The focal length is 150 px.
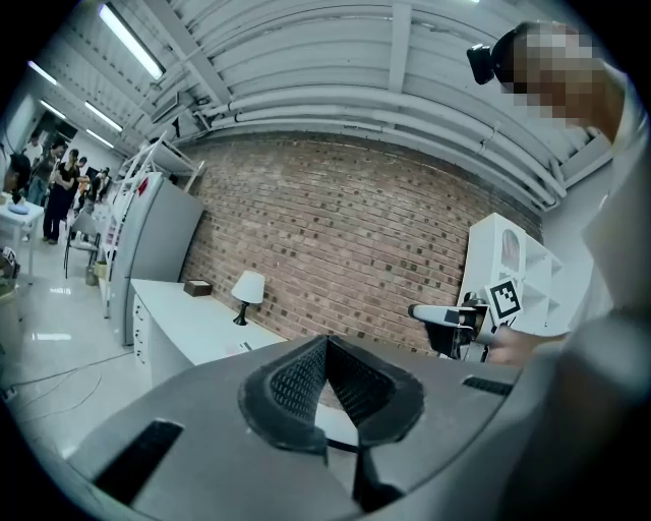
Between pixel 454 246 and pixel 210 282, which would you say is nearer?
pixel 454 246

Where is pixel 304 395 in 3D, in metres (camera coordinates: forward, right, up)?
(0.075, -0.013, -0.082)

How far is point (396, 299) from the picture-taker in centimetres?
93.1

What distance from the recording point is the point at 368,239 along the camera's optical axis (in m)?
1.020

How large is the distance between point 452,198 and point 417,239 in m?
0.510

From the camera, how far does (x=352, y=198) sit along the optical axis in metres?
1.085

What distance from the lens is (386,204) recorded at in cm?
104.3

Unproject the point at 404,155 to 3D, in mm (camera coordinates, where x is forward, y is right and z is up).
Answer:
(1093, 673, 918)

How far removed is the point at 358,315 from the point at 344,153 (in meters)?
1.316

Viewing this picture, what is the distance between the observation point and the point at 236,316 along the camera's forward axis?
1000 millimetres

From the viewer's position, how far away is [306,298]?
3.334 ft

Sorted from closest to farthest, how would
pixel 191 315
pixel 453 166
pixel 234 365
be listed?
pixel 234 365, pixel 191 315, pixel 453 166

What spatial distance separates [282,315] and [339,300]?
1.364 feet

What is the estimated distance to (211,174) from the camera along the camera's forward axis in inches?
55.16

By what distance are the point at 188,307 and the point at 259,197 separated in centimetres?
100.9

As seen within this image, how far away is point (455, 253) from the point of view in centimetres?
91.4

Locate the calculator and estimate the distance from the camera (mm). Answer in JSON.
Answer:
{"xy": [245, 346], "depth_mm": 712}

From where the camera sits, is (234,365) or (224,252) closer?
(234,365)
